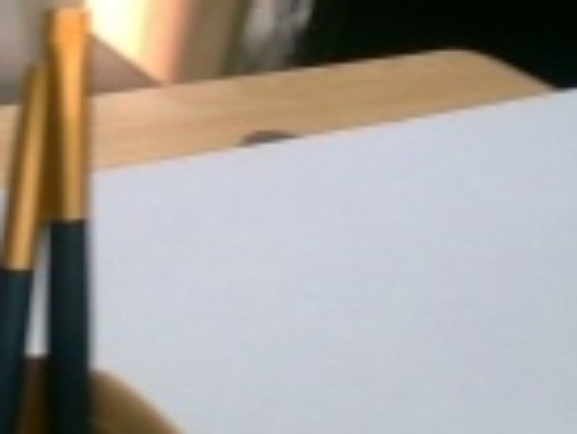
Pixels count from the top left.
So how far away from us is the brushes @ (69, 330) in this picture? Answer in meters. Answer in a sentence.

The estimated depth of the brushes @ (69, 330) from the camera is 0.145 meters.

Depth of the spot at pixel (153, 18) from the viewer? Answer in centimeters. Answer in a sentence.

The spot at pixel (153, 18) sits 214.3 centimeters from the camera.

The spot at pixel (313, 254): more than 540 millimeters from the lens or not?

No.

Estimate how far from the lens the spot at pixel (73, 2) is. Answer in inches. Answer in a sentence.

Along the camera's viewing axis, the spot at pixel (73, 2) is 6.0 inches out.

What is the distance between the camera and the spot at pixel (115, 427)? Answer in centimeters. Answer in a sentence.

The distance between the lens and the spot at pixel (115, 427) is 15.2 centimeters.

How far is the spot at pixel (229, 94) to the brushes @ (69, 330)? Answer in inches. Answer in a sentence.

A string stretched from the spot at pixel (229, 94) to the brushes @ (69, 330) would measure 15.1 inches.

